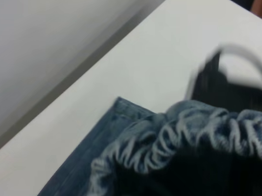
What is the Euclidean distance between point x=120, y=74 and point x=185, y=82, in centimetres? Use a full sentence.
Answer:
The vector from point x=120, y=74 to point x=185, y=82 has a length of 10.8 centimetres.
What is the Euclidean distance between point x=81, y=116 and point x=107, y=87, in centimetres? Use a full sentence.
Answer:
The vector from point x=81, y=116 to point x=107, y=87 has a length of 6.8 centimetres.
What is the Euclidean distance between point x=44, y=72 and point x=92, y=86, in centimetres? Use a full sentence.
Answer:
The vector from point x=44, y=72 to point x=92, y=86 has a length of 14.6 centimetres.
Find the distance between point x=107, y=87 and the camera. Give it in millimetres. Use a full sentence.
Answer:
From where the picture was taken, point x=107, y=87 is about 476 millimetres away.
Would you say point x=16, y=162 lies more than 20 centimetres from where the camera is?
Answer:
yes
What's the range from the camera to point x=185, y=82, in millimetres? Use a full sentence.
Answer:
Measured from the camera, point x=185, y=82 is 500 millimetres away.
